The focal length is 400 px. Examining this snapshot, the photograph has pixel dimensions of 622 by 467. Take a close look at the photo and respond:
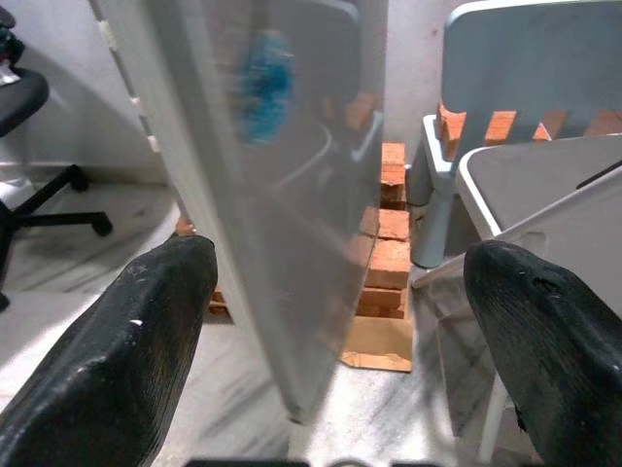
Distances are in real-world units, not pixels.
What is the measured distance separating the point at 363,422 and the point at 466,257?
75.3 centimetres

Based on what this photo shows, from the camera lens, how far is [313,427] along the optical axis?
0.762 meters

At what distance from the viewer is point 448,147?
82.3 centimetres

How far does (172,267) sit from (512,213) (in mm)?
590

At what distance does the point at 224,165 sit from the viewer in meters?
0.254

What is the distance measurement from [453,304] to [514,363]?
89.7 cm

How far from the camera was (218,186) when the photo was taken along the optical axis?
0.853 feet

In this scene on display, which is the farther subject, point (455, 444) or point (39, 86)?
point (39, 86)

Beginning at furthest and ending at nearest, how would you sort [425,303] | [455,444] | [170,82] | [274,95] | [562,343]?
[425,303]
[455,444]
[274,95]
[170,82]
[562,343]

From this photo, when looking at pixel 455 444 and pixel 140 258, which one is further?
pixel 455 444

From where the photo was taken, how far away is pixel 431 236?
949 millimetres

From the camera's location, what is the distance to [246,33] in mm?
240

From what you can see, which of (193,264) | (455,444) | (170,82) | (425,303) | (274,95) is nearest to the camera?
(193,264)

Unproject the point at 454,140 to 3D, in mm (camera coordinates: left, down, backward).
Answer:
(-289, -189, -799)

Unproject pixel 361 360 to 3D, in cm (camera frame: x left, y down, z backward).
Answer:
(-10.1, 27.5, -83.6)

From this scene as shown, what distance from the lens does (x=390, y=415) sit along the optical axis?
0.761 m

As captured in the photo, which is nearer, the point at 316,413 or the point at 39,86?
the point at 316,413

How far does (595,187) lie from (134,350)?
15.96 inches

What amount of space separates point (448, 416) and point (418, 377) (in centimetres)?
9.3

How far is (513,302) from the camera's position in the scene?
7.7 cm

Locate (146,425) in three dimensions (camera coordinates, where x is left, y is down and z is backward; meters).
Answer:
(0.028, 0.032, -0.065)

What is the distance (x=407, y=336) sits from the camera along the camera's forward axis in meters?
0.823
